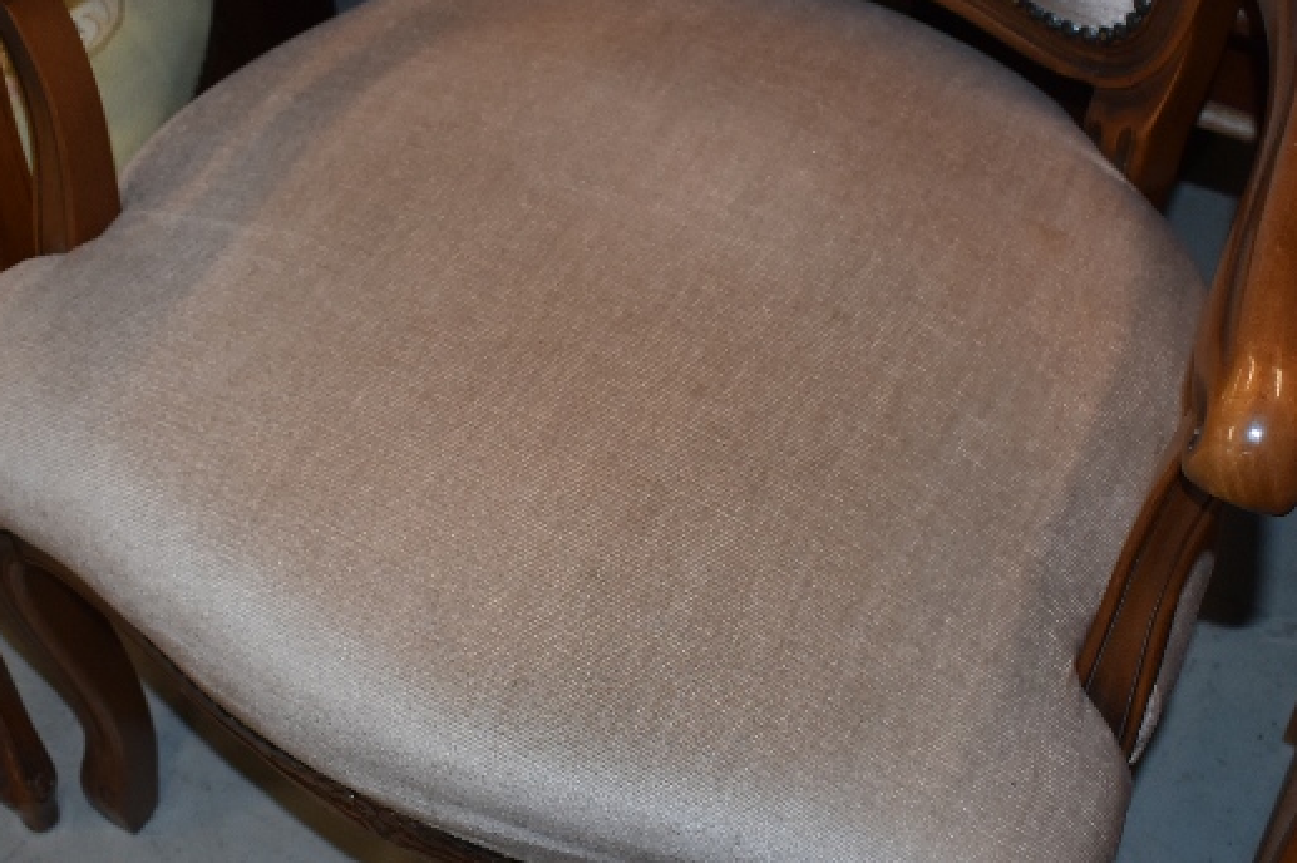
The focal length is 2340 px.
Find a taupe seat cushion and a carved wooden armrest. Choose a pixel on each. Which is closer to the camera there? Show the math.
Taupe seat cushion: at (628, 437), depth ≈ 111.1 cm
Carved wooden armrest: at (1275, 206), depth ≈ 99.5 cm
Comparison: 99.5 < 111.1
Answer: carved wooden armrest
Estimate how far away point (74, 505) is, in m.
1.14
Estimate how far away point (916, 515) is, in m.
1.09
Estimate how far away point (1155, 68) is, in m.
1.20
